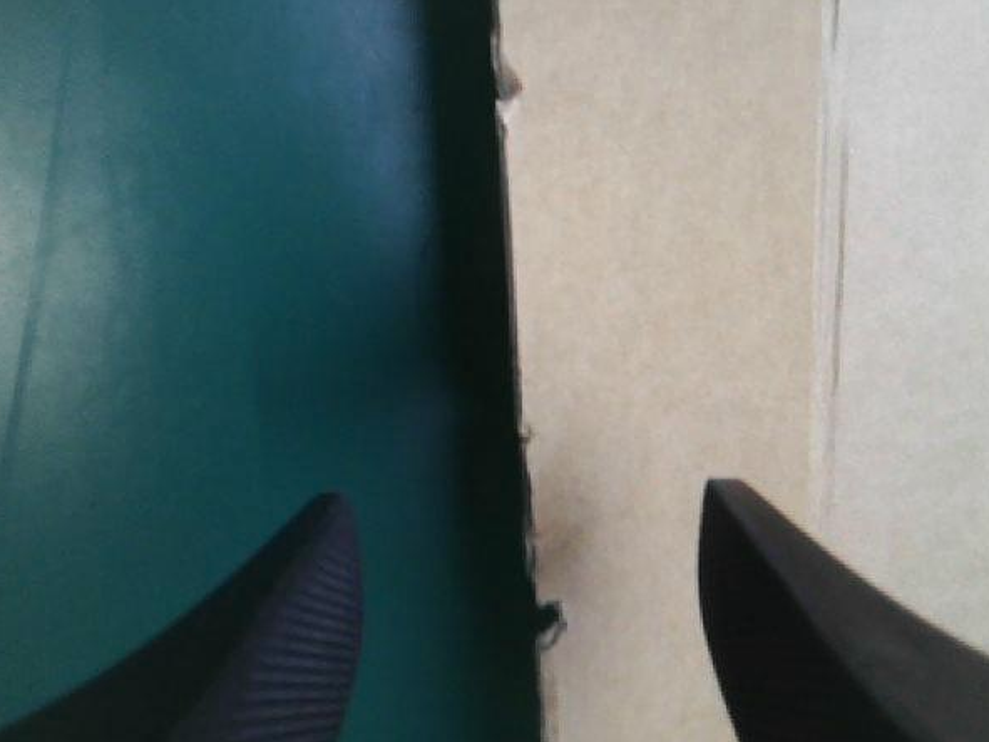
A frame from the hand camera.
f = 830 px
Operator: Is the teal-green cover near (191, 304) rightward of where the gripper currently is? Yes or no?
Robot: No.
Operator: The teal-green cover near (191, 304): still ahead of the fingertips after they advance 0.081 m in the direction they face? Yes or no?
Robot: No.
